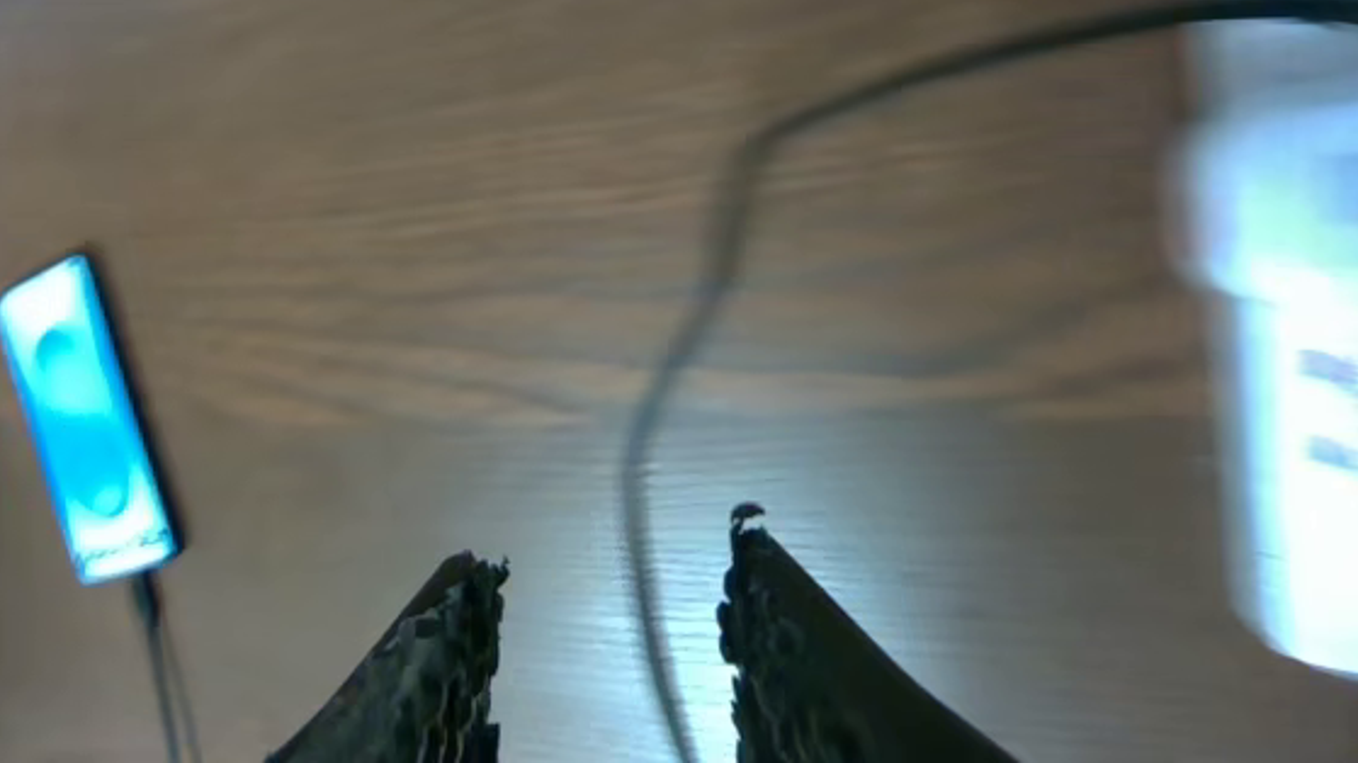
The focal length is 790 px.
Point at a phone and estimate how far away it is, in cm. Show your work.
Position in the image: (52, 324)
Edges: (37, 274), (132, 572)
Size in pixels = √((132 − 37)² + (572 − 274)²) = 313 px
Physical size ≈ 15.9 cm
Depth = focal length × physical size / size in pixels = 790 × 15.9 / 313 = 40.1 cm
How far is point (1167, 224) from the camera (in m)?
0.230
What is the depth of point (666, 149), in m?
0.282
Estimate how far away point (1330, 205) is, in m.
0.172
